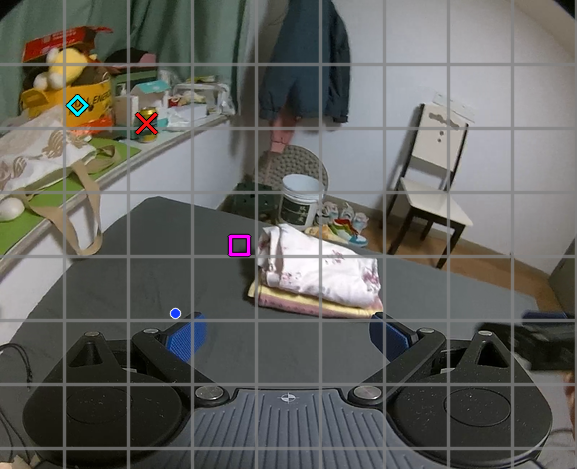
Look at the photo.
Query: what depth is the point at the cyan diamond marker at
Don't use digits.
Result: fifty-nine centimetres
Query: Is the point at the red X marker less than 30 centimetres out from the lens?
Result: no
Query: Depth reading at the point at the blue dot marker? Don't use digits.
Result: forty-eight centimetres
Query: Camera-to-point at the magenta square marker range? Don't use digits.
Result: sixty-six centimetres
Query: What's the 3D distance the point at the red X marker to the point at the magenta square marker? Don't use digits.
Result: forty-eight centimetres
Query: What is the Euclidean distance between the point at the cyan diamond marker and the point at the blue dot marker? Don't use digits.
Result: seventy-seven centimetres
